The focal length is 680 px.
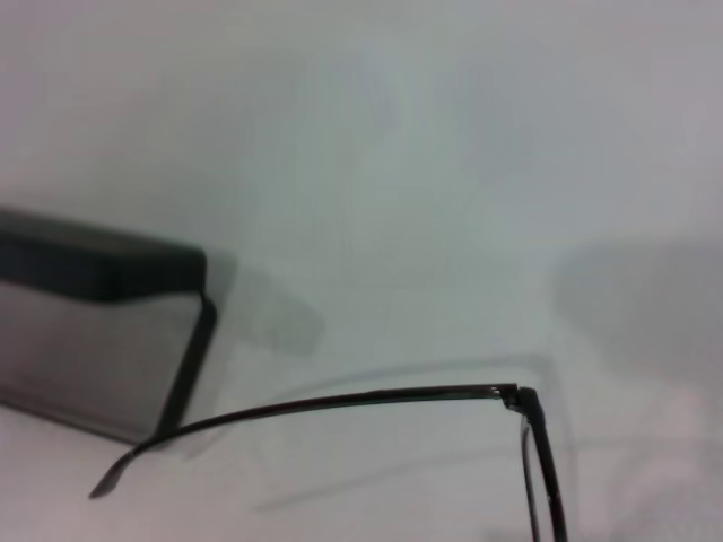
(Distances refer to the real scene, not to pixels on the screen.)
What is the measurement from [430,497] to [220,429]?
0.092 meters

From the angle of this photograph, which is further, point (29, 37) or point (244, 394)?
point (29, 37)

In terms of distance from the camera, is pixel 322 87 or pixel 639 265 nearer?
pixel 639 265

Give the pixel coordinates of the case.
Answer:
(102,271)

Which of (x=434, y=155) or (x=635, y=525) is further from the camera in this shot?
(x=434, y=155)

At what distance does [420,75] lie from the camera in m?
0.319

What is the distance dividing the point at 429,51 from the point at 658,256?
139 millimetres

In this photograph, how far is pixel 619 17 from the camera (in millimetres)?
308

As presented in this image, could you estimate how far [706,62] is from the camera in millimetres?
294

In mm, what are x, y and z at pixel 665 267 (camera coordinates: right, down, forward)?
(118, -2, 273)

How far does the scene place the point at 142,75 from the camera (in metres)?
0.356

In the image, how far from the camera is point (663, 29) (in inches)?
11.88

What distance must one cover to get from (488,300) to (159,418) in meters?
0.147

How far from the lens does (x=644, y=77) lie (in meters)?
0.297

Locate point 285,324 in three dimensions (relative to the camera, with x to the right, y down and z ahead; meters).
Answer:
(-0.037, 0.022, 0.298)

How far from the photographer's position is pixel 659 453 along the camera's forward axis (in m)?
0.255

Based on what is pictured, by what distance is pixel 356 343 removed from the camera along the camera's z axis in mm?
289

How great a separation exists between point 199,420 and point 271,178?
114 mm
